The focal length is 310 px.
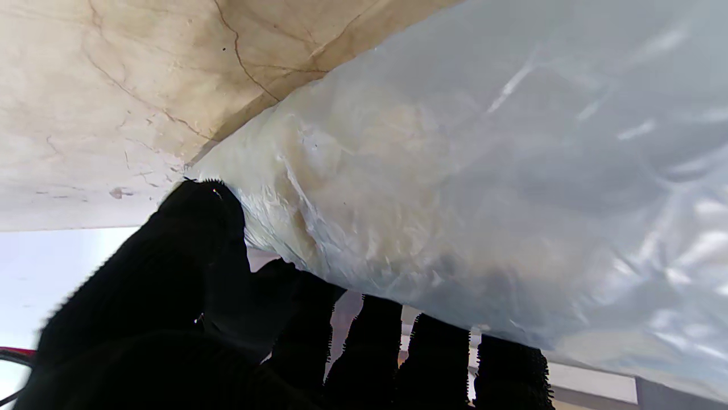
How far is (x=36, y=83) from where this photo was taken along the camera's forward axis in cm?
12.6

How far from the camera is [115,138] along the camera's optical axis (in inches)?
7.62

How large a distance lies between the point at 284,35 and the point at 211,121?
9.1 cm

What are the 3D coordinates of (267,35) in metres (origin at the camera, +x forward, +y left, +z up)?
(0.112, 0.032, 0.065)

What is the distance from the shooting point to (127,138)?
0.195 meters

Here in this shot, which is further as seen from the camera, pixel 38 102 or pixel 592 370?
pixel 592 370

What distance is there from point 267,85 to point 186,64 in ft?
0.114

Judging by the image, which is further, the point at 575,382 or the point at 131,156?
the point at 575,382

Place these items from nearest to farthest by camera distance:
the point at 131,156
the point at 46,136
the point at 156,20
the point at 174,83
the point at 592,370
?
the point at 156,20
the point at 174,83
the point at 46,136
the point at 131,156
the point at 592,370

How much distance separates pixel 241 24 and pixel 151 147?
15.3 centimetres

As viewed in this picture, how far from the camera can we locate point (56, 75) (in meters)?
0.122

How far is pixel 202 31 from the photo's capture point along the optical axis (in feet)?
0.349

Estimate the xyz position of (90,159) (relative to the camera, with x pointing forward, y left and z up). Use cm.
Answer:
(22.6, 19.5, 4.1)

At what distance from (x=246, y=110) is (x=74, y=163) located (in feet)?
0.550

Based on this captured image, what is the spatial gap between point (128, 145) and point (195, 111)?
3.02 inches

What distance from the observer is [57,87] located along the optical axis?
5.13 inches

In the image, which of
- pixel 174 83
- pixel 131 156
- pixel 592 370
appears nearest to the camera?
pixel 174 83

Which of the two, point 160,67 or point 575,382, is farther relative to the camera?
point 575,382

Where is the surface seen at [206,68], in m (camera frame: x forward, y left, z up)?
(0.129, 0.062, 0.061)

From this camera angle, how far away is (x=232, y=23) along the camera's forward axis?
0.105 meters

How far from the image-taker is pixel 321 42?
119 millimetres

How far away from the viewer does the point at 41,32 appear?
0.321 ft

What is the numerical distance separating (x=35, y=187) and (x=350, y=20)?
1.172 feet
